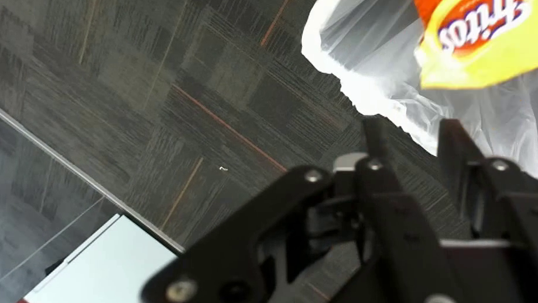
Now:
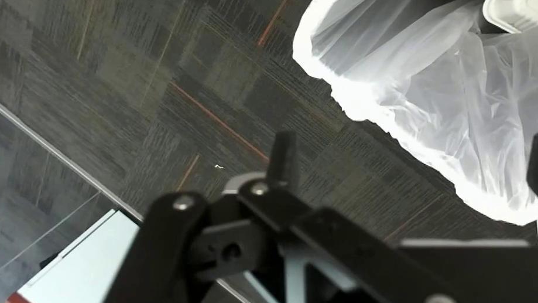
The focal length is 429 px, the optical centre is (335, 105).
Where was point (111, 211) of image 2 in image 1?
[115, 215]
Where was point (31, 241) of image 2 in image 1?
[35, 247]
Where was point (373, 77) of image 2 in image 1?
[382, 71]
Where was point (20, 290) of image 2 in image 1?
[26, 297]
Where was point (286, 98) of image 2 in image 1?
[290, 98]
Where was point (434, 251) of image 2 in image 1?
on the gripper
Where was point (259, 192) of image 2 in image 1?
on the gripper
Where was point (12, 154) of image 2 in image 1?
[15, 160]
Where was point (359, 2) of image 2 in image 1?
out of view
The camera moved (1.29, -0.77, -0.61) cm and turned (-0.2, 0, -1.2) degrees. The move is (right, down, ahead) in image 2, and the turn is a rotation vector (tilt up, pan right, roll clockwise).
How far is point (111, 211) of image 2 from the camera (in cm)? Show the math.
Same point in image 1: (115, 215)
Lens distortion: small
Corrected for the turn = (115, 215) rotated by (0.2, 0, 1.2) degrees = (113, 209)
Parallax in x = 113 - 111 = 2 px, too small to triangulate
Depth by eye ≈ 214.0 cm
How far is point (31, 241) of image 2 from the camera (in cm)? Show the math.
Same point in image 1: (35, 247)
Lens distortion: small
Corrected for the turn = (35, 247) rotated by (0.2, 0, 1.2) degrees = (32, 239)
Parallax in y = 239 - 241 = -2 px, too small to triangulate
Depth by eye ≈ 267.3 cm
